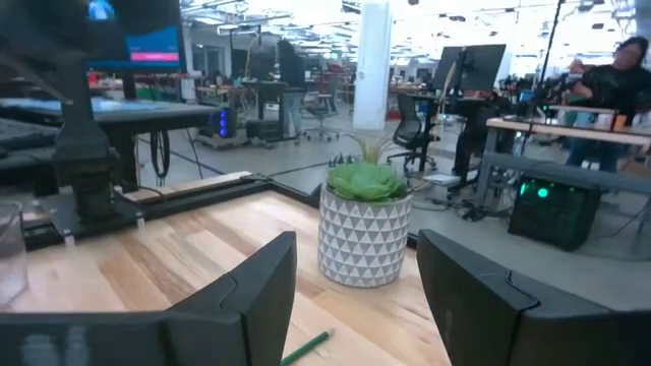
how far till the fingertips are even with the green succulent at (362, 181)
Use mm. -> 314
how far till the fingertips are even with the green pen
Use mm. -> 174
how far till the fingertips are even with the white patterned pot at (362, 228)
Use mm. -> 288
